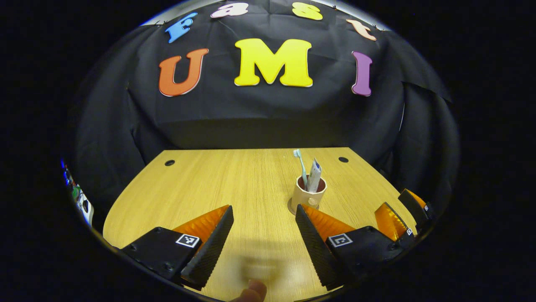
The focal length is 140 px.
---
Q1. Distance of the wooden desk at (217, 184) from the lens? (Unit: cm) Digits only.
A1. 40.8

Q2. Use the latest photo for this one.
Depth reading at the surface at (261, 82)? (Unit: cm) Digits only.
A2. 44.3

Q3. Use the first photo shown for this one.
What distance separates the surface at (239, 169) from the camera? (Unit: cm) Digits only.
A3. 48.3

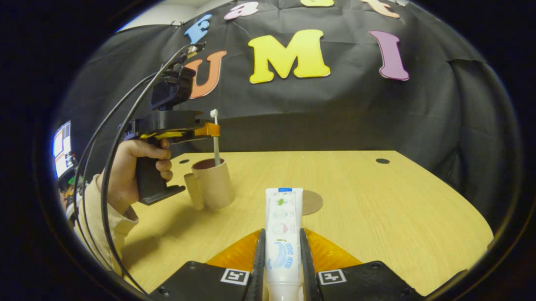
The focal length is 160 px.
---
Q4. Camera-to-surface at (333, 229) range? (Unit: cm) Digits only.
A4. 21.3

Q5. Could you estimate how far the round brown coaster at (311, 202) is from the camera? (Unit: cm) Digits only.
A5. 30.5

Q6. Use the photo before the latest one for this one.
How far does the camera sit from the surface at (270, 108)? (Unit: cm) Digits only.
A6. 49.9

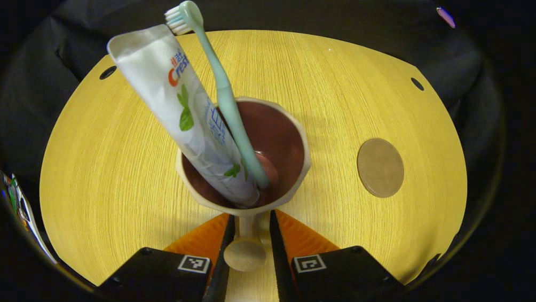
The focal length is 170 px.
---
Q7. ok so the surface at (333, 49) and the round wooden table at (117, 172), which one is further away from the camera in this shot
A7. surface at (333, 49)

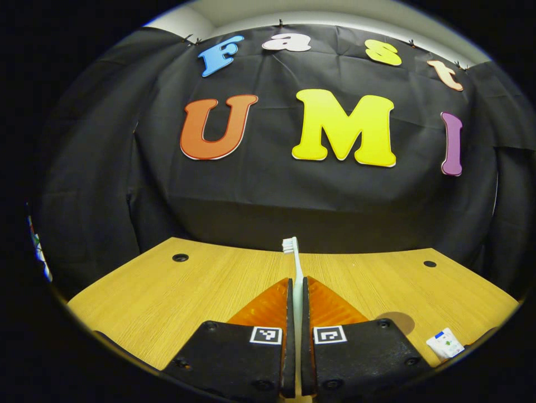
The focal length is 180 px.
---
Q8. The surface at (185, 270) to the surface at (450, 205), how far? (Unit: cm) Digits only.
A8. 93.1

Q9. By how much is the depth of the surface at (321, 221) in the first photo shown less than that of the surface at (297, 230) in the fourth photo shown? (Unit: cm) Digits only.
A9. 42.3

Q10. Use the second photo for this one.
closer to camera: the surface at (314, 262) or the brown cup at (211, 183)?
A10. surface at (314, 262)

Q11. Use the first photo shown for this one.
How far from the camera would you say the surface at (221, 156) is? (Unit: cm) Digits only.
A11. 55.2

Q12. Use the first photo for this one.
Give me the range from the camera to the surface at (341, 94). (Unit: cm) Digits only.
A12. 47.1

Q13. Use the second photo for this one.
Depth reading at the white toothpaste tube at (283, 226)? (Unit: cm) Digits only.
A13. 12.4

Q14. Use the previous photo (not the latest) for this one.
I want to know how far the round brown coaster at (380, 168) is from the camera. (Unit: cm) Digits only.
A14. 19.7

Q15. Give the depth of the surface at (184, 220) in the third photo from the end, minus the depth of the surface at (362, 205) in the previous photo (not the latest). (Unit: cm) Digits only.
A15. 8.9

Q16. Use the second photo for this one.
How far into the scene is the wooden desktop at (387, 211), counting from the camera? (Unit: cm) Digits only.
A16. 21.6

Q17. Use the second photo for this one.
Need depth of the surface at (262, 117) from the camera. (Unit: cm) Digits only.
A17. 67.9

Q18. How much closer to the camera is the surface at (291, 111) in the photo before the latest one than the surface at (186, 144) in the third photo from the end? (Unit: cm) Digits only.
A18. 64.6

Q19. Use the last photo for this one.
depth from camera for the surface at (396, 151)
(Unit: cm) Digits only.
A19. 44.4

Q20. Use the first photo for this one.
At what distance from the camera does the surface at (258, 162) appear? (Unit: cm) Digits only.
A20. 52.2

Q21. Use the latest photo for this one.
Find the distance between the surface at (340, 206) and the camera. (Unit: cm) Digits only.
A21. 48.6

